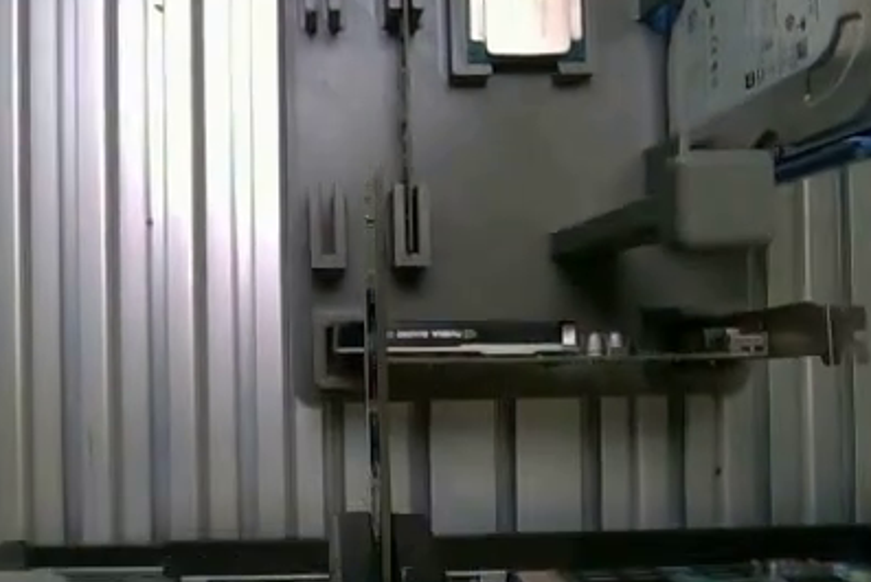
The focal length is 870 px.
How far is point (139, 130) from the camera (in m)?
0.396
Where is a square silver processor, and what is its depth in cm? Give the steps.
Pixel: (523, 3)
Edges: (470, 7), (580, 7)
Apparent size = 580 - 470 = 110 px
True size ≈ 4.9 cm
Distance = focal length × true size / apparent size = 870 × 4.9 / 110 = 38.8 cm
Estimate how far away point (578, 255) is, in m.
0.369
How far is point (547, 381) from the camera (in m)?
0.393
